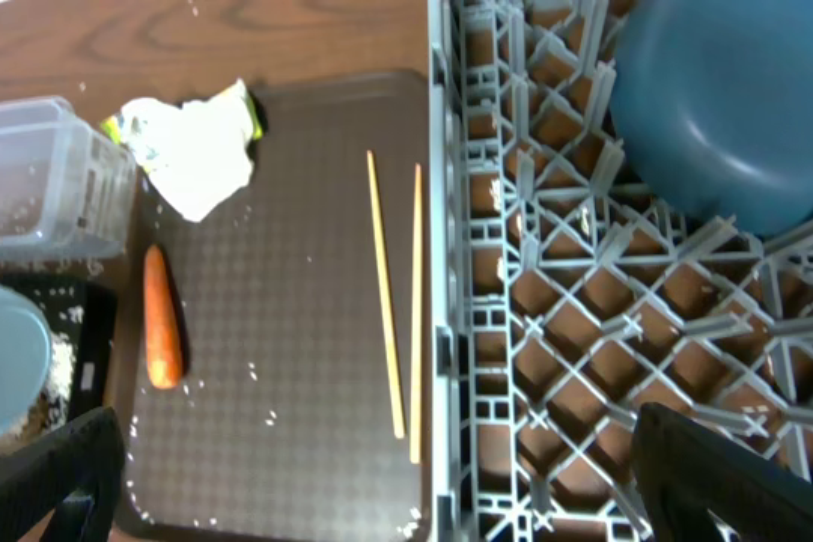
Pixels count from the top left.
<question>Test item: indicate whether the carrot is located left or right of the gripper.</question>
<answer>Left</answer>
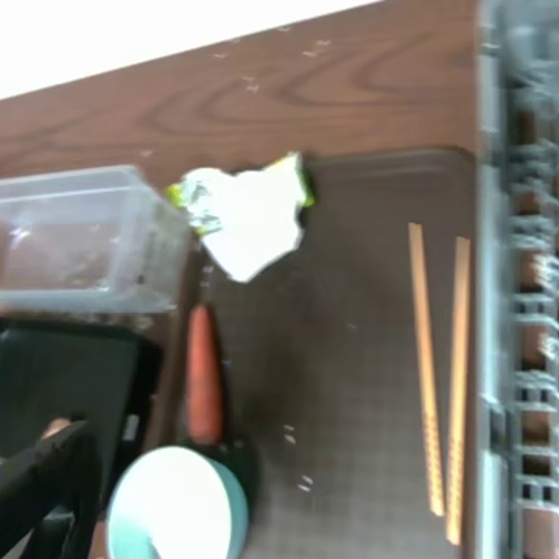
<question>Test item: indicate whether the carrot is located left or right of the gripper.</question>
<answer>Left</answer>
